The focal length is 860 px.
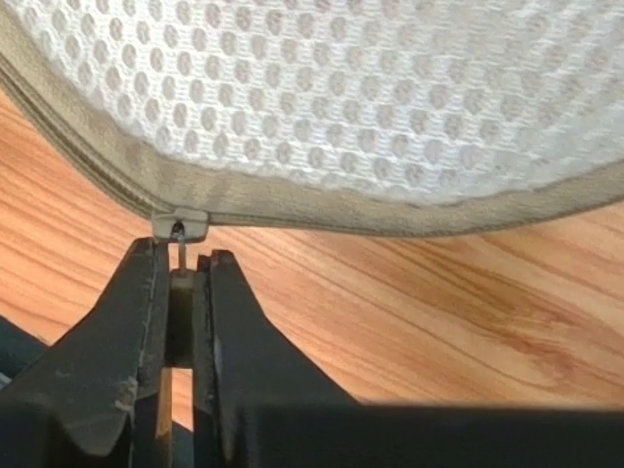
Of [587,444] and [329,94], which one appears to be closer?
[587,444]

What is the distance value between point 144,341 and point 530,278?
107mm

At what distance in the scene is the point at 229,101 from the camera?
5.17 inches

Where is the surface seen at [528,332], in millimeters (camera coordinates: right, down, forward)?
(44, 20, 186)

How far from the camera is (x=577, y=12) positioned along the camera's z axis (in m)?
0.115

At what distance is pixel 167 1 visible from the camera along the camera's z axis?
12.7 cm

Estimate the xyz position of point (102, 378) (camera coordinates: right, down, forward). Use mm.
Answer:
(-22, 15, 88)

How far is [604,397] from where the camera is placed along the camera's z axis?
185mm

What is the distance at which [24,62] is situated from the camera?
0.138 m

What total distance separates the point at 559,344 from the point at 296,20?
0.319 feet

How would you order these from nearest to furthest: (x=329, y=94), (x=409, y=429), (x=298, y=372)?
(x=409, y=429) → (x=298, y=372) → (x=329, y=94)

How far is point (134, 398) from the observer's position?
8.2 cm

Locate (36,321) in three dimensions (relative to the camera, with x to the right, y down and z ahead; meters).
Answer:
(-0.074, 0.024, 0.222)

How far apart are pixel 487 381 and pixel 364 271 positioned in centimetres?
3.4

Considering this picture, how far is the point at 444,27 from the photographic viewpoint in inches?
4.70

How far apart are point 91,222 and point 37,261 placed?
0.79 inches

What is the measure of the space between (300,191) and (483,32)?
36 mm

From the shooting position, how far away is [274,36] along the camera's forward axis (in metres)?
0.124

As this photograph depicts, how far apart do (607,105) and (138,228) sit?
0.401 feet

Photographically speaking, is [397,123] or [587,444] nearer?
[587,444]

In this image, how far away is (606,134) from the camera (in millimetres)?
123

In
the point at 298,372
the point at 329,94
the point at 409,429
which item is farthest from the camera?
the point at 329,94
